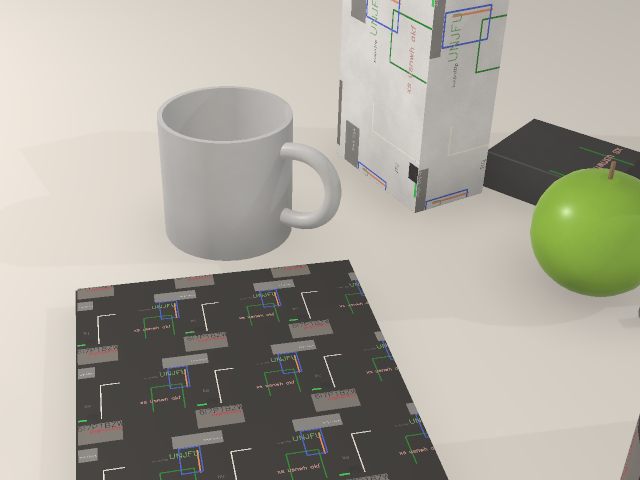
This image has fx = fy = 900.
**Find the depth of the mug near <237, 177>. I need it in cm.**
50.7

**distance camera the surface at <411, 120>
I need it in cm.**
56.2

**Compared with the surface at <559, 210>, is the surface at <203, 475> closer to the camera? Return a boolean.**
true

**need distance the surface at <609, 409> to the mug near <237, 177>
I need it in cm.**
23.2

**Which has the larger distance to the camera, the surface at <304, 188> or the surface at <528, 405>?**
surface at <304, 188>

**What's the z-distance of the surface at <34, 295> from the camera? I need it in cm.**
50.3

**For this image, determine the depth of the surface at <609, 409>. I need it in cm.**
43.7

